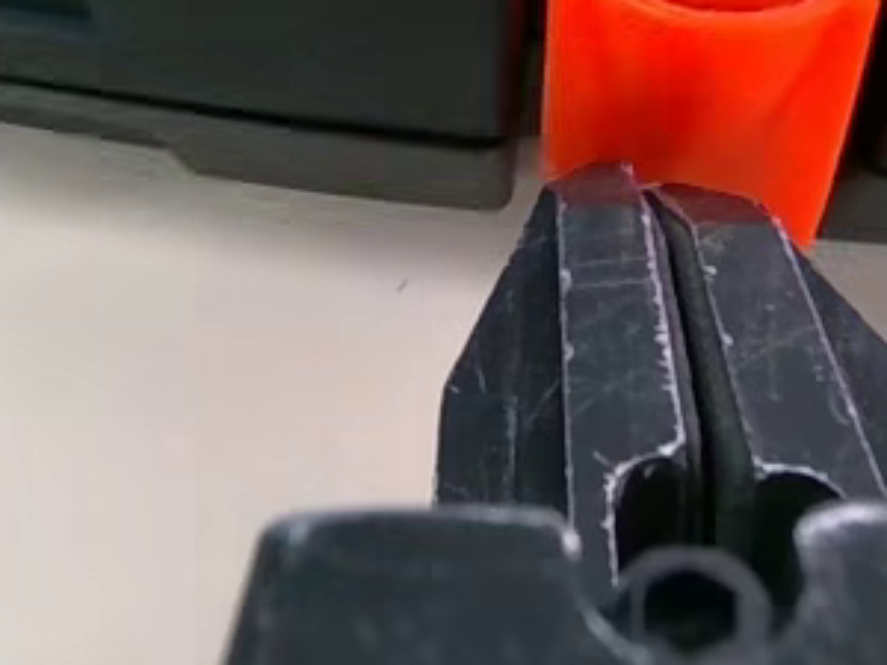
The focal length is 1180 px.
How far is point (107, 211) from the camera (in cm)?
14.1
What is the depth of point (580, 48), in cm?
9.2
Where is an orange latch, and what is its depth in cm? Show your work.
Pixel: (702, 78)
Edge pixels: (549, 64), (859, 91)
Size in the image = √((859 − 549)² + (91 − 64)²) = 311 px
True size ≈ 2.5 cm
Distance = focal length × true size / size in the image = 1180 × 2.5 / 311 = 9.5 cm
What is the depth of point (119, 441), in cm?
12.9
